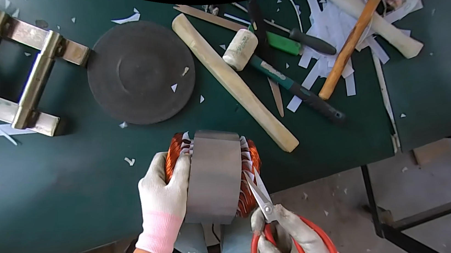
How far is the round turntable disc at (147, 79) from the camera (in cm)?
41.3
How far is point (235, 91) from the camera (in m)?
0.401
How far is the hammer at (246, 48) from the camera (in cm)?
43.1
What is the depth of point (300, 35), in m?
0.431
